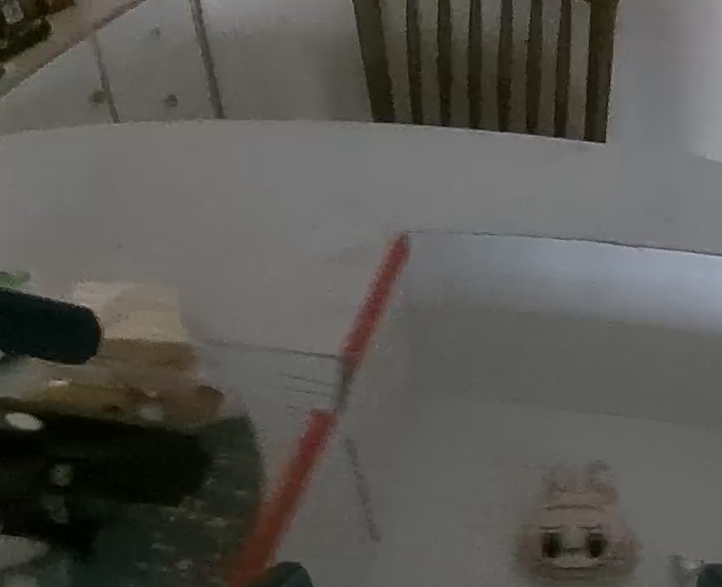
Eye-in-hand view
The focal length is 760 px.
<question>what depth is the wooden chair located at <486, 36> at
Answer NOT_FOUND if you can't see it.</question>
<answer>roughly 115.0 cm</answer>
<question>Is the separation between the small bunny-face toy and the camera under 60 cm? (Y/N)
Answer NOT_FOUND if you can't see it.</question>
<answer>Y</answer>
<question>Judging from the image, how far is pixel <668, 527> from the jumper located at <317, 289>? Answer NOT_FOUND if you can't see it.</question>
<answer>NOT_FOUND</answer>
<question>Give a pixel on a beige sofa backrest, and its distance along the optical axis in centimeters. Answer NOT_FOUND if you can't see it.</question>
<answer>NOT_FOUND</answer>
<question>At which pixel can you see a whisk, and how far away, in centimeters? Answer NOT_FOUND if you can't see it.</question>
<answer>NOT_FOUND</answer>
